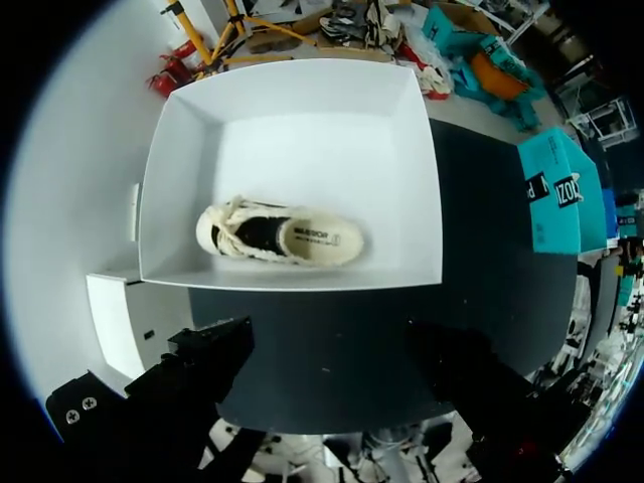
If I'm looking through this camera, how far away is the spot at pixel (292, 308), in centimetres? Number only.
34.3
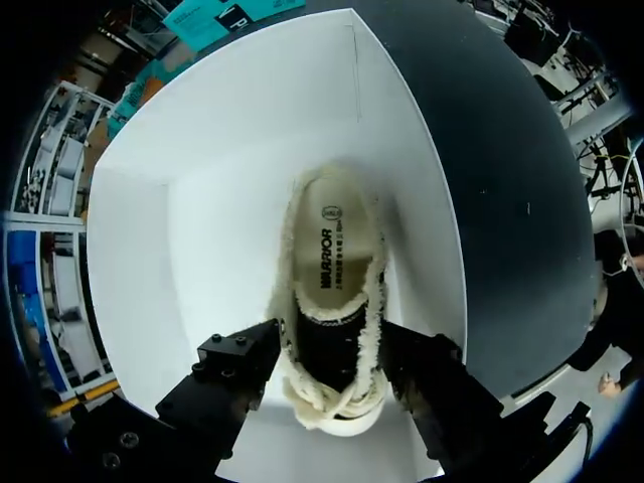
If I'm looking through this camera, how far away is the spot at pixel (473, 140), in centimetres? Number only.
18.1
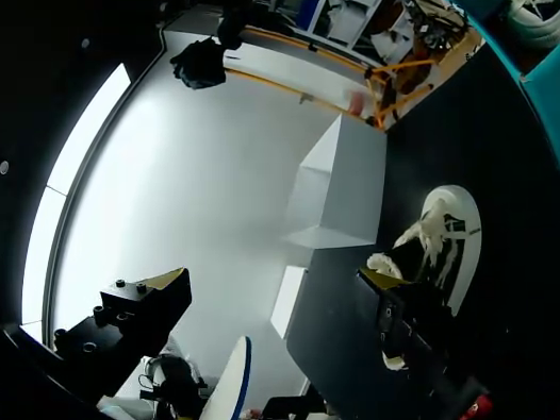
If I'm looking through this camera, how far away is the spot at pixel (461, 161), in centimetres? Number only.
26.1
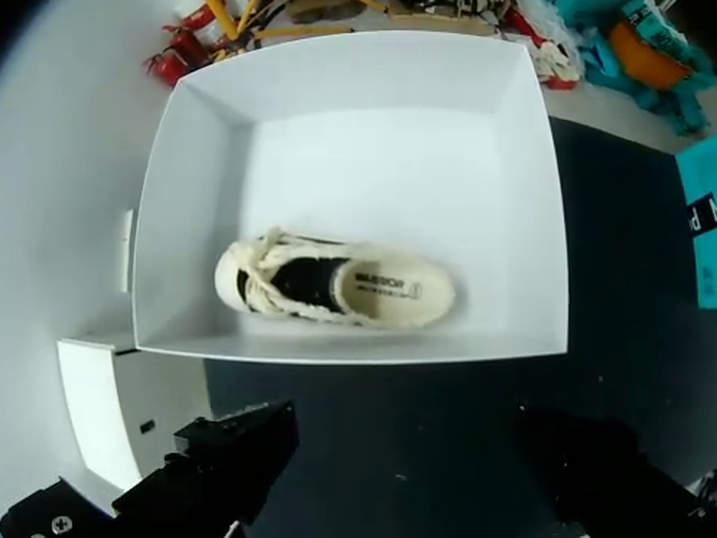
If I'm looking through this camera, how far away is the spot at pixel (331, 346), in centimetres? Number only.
25.4
